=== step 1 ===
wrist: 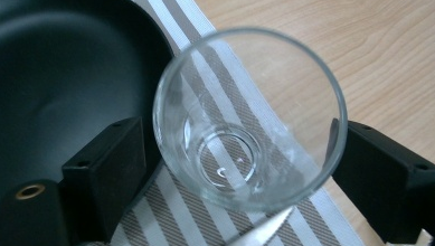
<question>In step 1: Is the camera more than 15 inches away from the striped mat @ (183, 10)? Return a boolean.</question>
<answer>false</answer>
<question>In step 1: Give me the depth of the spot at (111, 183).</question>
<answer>The depth is 2.9 inches.</answer>
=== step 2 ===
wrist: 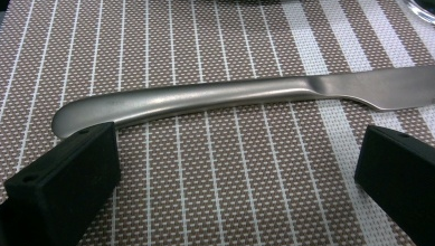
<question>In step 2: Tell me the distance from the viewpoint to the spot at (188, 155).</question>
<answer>Somewhere near 3.9 inches.</answer>
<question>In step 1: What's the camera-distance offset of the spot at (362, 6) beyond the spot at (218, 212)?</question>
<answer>The spot at (362, 6) is 2.5 inches farther back.</answer>
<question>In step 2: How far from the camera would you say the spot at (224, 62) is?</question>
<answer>Estimated at 4.7 inches.</answer>
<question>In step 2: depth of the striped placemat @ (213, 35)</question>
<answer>About 5.0 inches.</answer>
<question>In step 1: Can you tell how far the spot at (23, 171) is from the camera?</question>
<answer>6.7 inches or so.</answer>
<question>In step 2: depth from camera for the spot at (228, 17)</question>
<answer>5.2 inches from the camera.</answer>
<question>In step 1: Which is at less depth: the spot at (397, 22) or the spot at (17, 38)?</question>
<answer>the spot at (17, 38)</answer>
